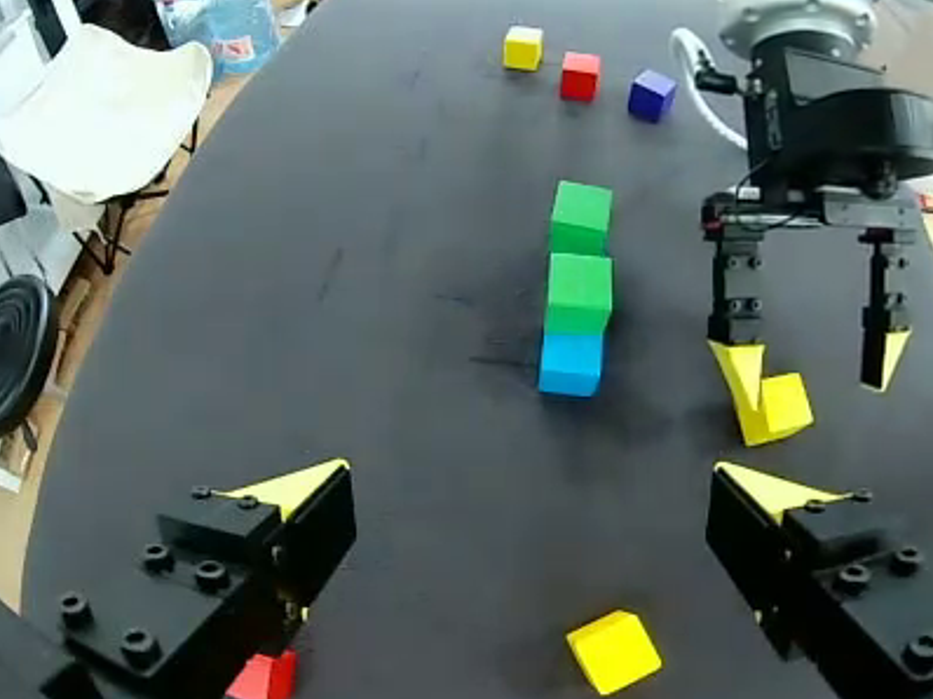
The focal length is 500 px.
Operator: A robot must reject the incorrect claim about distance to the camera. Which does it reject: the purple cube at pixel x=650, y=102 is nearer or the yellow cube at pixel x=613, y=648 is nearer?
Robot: the purple cube is nearer
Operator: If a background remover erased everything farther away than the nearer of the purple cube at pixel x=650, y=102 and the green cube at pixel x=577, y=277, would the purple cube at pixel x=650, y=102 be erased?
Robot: yes
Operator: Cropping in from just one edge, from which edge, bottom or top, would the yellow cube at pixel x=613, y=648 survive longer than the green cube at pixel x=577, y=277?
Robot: top
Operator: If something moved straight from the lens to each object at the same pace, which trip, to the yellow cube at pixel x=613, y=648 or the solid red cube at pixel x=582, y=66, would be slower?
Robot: the solid red cube
